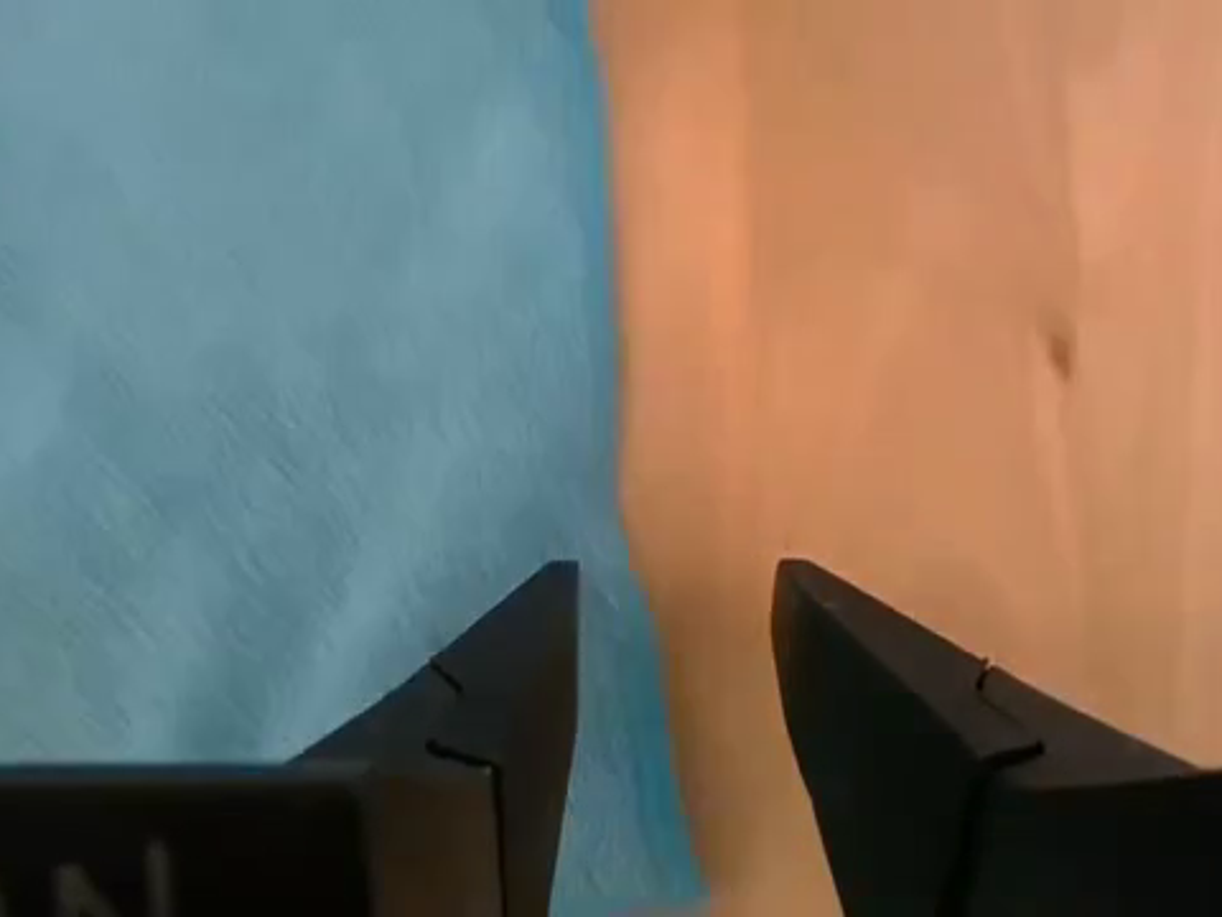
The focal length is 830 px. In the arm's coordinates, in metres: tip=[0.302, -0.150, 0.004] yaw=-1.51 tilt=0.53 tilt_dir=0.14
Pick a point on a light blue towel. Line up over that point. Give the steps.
Light blue towel: at (194, 334)
Spot straight below the gripper: (668, 611)
Offset right in the picture ≈ -0.075 m
Offset up in the picture ≈ 0.043 m
Picture right, in the arm's axes = (cos(yaw), sin(yaw)) = (cos(-1.51), sin(-1.51)) = (0.061, -0.998)
Picture up, in the arm's axes = (-sin(yaw), cos(yaw)) = (0.998, 0.061)
Move = offset right * picture right + offset up * picture up = -0.075 * (0.061, -0.998) + 0.043 * (0.998, 0.061) = (0.038, 0.077) m
Target = tip + move = (0.302, -0.150) + (0.038, 0.077) = (0.340, -0.073) m
Distance to move = sqrt(0.038^2 + 0.077^2) = 0.086 m
Already lined up (within 0.02 m)? 0.086 >= 0.02, so no
